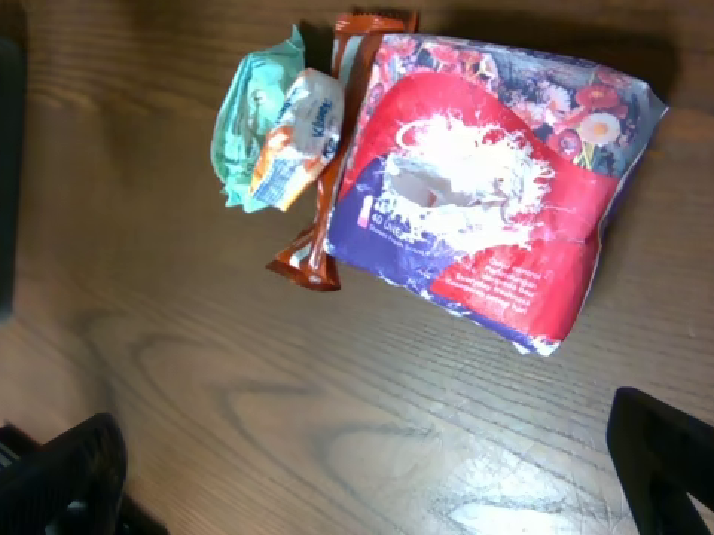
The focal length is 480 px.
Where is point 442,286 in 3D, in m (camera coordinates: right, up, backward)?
(0.040, -0.009, -0.229)

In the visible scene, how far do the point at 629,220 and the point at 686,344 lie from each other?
6.4cm

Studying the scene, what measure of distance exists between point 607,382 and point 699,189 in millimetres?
103

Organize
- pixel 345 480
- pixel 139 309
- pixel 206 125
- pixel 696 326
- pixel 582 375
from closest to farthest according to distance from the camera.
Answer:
pixel 696 326 < pixel 582 375 < pixel 345 480 < pixel 206 125 < pixel 139 309

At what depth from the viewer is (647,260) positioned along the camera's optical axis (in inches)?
9.25

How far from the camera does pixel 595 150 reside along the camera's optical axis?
19.3 cm

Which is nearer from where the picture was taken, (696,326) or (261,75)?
(696,326)

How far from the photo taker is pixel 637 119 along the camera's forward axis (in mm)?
189

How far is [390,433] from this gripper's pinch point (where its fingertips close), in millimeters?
233

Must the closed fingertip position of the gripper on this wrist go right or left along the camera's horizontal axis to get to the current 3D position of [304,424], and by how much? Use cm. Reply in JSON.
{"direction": "left", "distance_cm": 3.7}

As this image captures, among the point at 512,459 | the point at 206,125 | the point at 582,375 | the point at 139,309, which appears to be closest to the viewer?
the point at 582,375

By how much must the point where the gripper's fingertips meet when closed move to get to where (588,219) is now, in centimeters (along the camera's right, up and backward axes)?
(9.6, 5.4, -10.3)

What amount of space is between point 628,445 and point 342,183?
0.649ft

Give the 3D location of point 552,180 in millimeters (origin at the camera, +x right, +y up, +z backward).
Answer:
(81, 36, -199)

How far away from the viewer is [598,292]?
0.25 m

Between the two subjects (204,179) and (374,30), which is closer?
(374,30)

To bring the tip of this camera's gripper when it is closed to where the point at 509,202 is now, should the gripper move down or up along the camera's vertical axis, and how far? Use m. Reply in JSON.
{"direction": "up", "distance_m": 0.062}

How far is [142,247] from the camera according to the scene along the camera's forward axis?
16.77 inches

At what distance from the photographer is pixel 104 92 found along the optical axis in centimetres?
43.5

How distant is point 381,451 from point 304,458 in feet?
0.22

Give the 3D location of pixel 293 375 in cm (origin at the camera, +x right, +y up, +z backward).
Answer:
(-4.6, -7.9, -35.2)

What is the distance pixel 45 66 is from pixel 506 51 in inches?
18.86

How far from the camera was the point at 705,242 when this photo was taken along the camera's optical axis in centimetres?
22.3

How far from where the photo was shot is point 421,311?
0.30 meters

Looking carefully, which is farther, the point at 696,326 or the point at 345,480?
the point at 345,480

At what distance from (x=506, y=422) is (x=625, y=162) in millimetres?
156

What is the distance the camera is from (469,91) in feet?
0.71
